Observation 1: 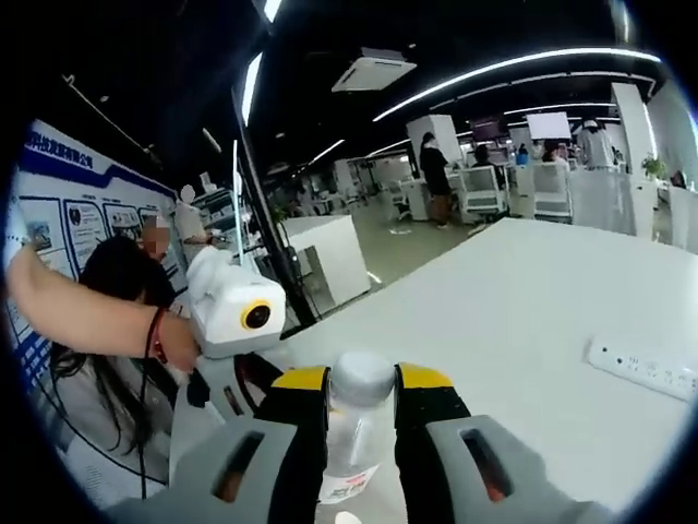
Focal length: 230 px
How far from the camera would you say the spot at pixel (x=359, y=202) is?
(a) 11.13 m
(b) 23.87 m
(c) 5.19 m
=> c
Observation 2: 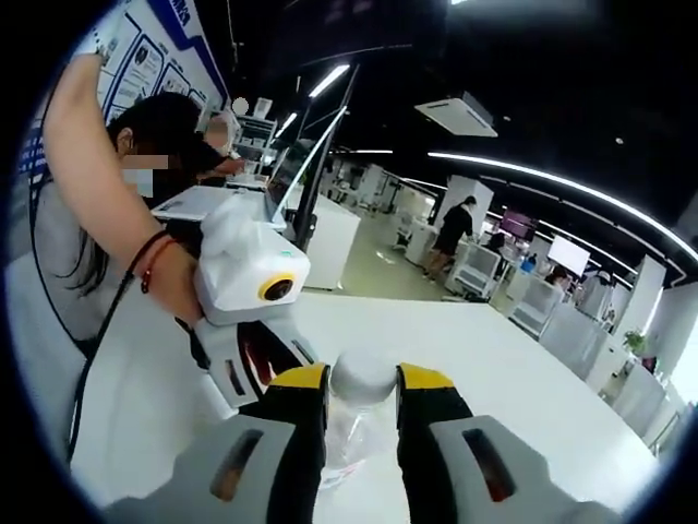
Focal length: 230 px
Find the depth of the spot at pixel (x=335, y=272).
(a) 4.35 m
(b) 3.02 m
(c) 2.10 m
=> c
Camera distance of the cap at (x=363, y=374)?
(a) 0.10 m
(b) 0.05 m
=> a
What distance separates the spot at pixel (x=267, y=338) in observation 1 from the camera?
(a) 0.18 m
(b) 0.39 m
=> a
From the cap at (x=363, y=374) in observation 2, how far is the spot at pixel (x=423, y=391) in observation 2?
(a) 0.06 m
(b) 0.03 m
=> b
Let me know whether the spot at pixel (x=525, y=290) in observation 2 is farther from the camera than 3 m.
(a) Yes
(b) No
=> b
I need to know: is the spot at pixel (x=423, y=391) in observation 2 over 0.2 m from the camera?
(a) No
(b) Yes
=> a
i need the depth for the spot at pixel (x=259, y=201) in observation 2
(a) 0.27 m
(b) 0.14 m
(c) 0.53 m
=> c
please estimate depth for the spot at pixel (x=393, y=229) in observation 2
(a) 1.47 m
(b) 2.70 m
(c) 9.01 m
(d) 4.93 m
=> d
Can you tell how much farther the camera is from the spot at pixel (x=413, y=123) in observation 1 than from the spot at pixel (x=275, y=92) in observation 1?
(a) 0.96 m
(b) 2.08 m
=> b
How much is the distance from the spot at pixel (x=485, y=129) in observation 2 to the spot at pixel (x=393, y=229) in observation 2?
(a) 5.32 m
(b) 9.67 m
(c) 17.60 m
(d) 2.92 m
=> d
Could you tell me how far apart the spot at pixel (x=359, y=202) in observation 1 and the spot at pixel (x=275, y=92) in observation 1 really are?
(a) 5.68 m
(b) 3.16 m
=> b
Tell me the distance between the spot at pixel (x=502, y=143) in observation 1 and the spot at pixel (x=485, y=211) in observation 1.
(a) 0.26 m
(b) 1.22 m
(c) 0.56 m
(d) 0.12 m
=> b
